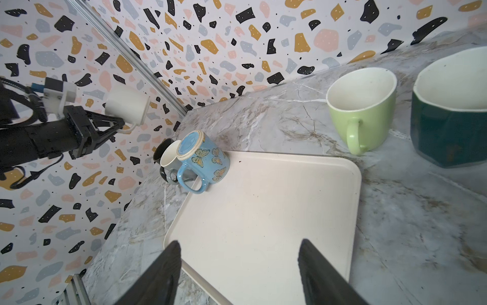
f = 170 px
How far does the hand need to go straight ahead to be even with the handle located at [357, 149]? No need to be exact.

The handle located at [357, 149]: 14 centimetres.

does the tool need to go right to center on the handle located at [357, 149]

yes

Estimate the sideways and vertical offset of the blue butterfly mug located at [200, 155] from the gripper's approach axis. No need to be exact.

In the tool frame, pointing the fingers straight at the blue butterfly mug located at [200, 155] calls for a shift of 9 centimetres left and 9 centimetres down.

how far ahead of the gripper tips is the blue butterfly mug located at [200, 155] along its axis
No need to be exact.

28 centimetres forward.

